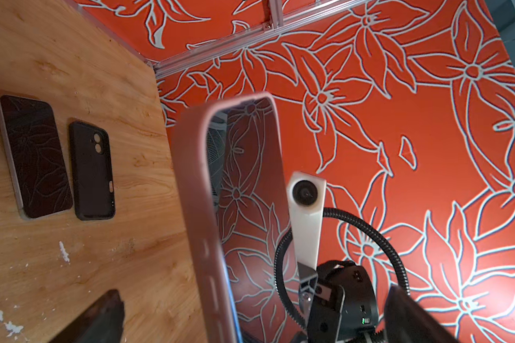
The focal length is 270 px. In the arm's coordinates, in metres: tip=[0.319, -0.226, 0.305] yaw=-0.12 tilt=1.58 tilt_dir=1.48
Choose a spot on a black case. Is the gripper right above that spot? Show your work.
Black case: at (90, 163)
Spot straight below the gripper: (228, 309)
Offset right in the picture ≈ 0.019 m (as if seen from straight overhead; perspective puts the point's pixel left of the landing spot)
Offset up in the picture ≈ 0.325 m
Picture right, in the arm's axes = (cos(yaw), sin(yaw)) = (cos(-0.12), sin(-0.12)) = (0.993, -0.120)
Picture up, in the arm's axes = (-sin(yaw), cos(yaw)) = (0.120, 0.993)
Move = offset right · picture right + offset up · picture up = 0.019 · (0.993, -0.120) + 0.325 · (0.120, 0.993) = (0.058, 0.320) m
New position = tip + move = (0.319, -0.226) + (0.058, 0.320) = (0.377, 0.094) m
Length of the move = √(0.058² + 0.320²) = 0.325 m
Lined up (within 0.02 m)? 0.325 ≥ 0.02, so no
